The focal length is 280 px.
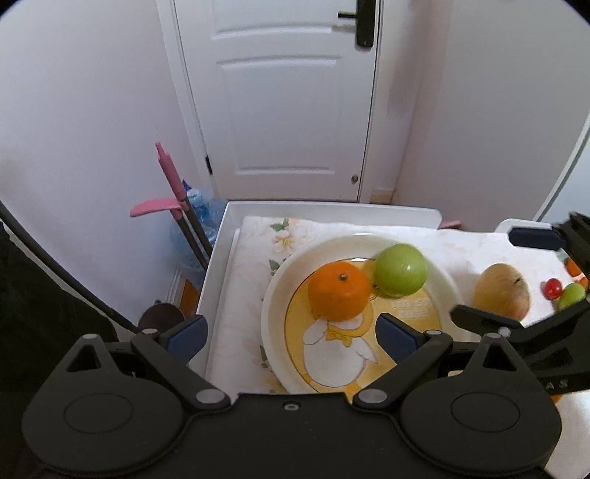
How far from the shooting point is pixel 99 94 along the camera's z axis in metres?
0.52

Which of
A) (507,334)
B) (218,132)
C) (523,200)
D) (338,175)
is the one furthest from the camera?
(338,175)

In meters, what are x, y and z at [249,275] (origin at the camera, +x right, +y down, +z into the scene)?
(-0.046, 0.022, 0.294)

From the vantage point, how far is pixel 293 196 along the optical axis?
4.752ft

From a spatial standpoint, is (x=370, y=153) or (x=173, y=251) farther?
(x=370, y=153)

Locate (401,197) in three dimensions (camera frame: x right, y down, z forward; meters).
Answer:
(0.541, -0.283, 1.279)

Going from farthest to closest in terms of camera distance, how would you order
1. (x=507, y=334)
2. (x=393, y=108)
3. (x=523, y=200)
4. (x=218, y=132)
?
(x=218, y=132), (x=393, y=108), (x=523, y=200), (x=507, y=334)

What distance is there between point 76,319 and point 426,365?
0.57 metres

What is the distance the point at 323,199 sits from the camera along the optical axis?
4.786 feet

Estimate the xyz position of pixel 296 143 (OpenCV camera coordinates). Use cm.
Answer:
(1.8, -50.4, 118.2)

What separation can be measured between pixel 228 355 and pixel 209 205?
0.70 metres

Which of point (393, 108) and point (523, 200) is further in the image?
point (393, 108)

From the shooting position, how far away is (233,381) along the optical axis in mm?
227

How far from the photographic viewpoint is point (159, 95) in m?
0.83

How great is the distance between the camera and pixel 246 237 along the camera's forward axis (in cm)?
32.4

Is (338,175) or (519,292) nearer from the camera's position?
(519,292)

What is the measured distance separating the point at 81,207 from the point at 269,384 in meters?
0.64

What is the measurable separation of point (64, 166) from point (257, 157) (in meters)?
0.91

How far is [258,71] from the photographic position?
2.974 ft

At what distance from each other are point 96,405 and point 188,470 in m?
0.03

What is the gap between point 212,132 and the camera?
1.14m

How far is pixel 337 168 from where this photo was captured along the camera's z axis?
1.29 meters

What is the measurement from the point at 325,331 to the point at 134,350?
0.20 m
